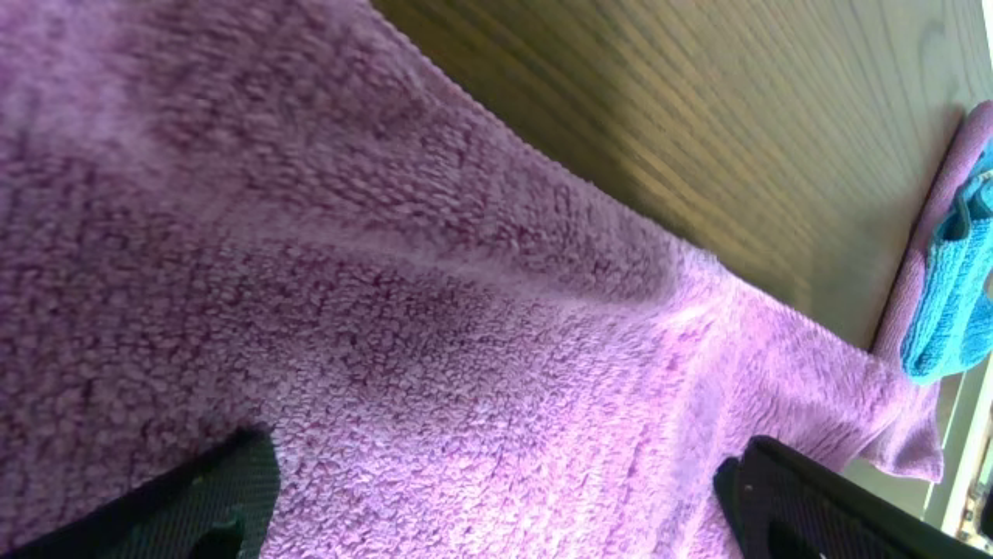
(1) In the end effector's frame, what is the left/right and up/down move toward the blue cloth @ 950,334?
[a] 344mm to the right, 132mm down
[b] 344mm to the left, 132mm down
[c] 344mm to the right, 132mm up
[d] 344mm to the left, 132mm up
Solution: [a] 344mm to the right, 132mm down
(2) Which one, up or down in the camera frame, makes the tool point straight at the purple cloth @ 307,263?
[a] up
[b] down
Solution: [a] up
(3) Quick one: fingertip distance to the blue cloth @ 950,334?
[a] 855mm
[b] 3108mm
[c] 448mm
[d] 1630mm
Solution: [c] 448mm
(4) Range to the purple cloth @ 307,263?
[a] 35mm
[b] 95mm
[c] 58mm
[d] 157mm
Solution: [b] 95mm
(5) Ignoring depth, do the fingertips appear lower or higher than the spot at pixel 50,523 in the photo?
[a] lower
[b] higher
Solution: [b] higher
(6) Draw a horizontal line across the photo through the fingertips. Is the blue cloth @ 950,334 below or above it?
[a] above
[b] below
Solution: [a] above
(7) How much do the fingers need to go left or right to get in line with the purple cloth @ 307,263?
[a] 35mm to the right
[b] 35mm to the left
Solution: [b] 35mm to the left
